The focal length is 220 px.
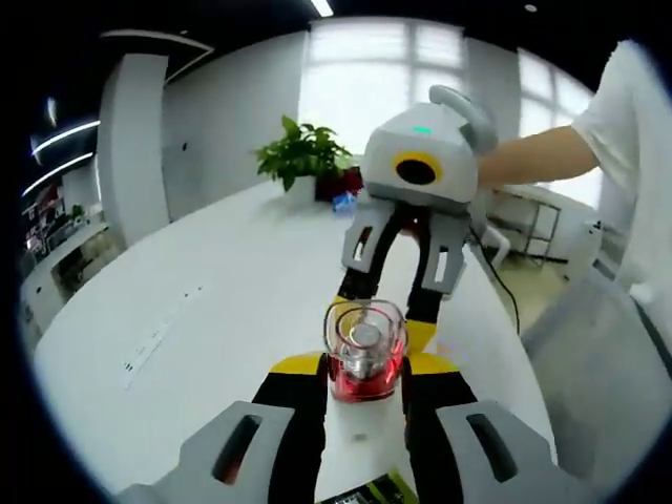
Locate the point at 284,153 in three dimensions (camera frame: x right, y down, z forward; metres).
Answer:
(-0.286, -0.410, 0.765)

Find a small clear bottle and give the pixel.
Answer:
[364, 352]

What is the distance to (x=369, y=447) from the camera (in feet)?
0.528

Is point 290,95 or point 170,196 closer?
point 290,95

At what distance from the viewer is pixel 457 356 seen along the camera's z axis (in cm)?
26.4

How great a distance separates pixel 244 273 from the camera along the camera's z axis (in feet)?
1.408

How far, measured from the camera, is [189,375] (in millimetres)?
202

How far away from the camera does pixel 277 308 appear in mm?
345

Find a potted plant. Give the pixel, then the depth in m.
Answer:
(305,158), 0.729 m

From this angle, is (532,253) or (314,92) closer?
(314,92)

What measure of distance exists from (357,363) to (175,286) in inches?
18.89

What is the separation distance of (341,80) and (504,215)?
7.127 ft

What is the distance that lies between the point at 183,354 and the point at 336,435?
243mm

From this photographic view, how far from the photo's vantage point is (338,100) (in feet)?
5.909

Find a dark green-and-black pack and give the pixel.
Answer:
(368, 488)

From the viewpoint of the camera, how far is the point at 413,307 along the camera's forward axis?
0.460 ft

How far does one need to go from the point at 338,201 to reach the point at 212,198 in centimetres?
246.1

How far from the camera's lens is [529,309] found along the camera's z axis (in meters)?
1.427

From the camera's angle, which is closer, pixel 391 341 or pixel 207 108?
pixel 391 341

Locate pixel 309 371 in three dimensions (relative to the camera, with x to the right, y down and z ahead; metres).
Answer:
(-0.021, 0.049, 0.088)

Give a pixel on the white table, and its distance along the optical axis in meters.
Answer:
(210, 315), 0.309 meters
